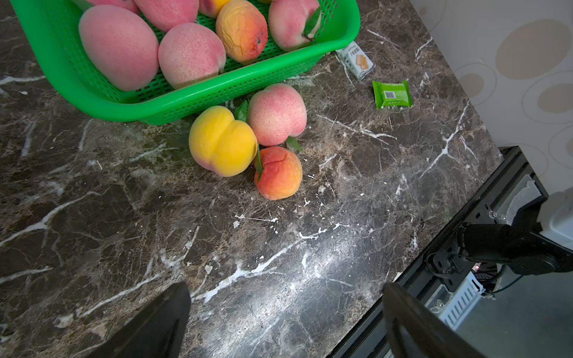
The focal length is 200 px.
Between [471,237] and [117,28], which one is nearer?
[117,28]

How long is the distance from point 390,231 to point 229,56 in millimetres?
377

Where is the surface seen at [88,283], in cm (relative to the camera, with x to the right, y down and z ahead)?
(-22.4, 11.3, 23.0)

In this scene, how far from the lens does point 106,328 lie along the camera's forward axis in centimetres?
22.7

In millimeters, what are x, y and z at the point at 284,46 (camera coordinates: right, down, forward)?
(1, -201, 326)

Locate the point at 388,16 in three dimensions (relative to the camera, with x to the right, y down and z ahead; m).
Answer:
(0.240, -0.349, 0.462)

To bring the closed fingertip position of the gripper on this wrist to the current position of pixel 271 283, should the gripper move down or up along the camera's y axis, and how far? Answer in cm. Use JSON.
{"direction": "down", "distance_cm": 8.9}

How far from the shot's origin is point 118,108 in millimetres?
184

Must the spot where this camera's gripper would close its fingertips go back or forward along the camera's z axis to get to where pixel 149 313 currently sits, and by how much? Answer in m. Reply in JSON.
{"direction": "back", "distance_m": 0.022}

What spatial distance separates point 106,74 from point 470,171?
65.8 cm

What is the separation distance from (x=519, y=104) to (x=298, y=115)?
1.919ft

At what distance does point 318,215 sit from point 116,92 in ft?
1.048

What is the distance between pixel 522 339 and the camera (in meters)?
0.390

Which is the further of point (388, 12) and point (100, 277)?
point (388, 12)

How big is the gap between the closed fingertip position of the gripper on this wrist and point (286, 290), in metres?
0.218

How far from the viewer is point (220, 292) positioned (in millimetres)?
265

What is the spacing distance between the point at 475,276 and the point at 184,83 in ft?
1.931

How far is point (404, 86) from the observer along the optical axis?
412mm

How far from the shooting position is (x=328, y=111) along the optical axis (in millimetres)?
367

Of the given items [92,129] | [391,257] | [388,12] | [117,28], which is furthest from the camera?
[388,12]

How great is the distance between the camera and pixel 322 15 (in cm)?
32.7

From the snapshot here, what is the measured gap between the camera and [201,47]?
0.234 metres

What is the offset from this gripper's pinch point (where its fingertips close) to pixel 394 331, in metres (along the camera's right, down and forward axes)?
(0.047, 0.011, -0.010)

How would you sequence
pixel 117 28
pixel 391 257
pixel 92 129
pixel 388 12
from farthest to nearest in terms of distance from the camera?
pixel 388 12 → pixel 391 257 → pixel 92 129 → pixel 117 28

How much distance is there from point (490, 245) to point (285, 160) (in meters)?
0.380

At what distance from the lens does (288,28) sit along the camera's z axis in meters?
0.302

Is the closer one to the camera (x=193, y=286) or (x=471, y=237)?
(x=193, y=286)
